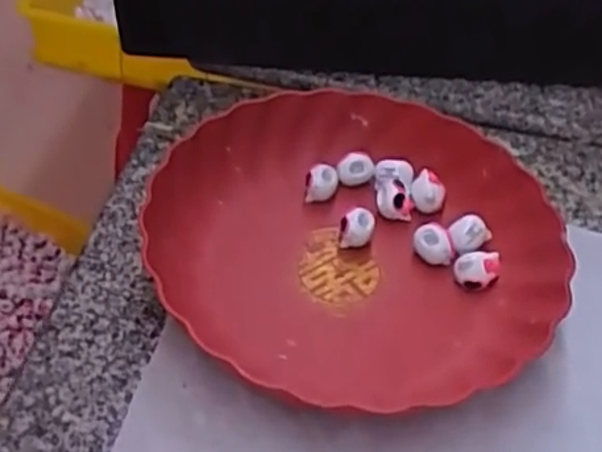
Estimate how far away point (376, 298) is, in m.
0.46
